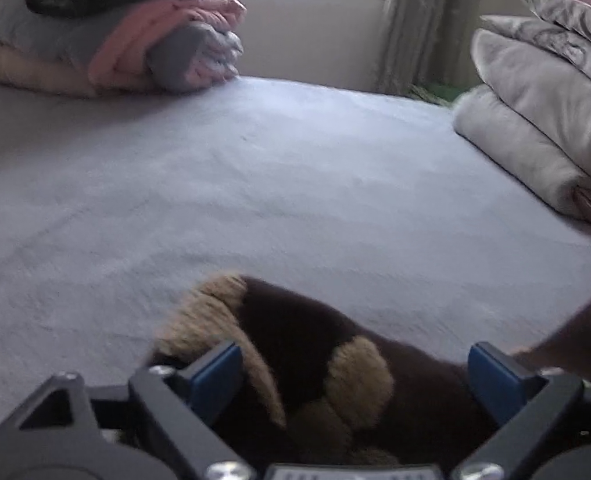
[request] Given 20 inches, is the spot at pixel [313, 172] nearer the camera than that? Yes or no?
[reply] no
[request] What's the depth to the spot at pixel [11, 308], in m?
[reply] 0.303 meters
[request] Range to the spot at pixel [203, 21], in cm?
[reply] 99.3 centimeters
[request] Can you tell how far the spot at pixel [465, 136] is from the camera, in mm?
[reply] 1022 millimeters
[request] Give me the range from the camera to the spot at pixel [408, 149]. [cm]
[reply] 86.9 centimeters
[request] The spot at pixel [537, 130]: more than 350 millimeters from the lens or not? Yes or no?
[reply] yes
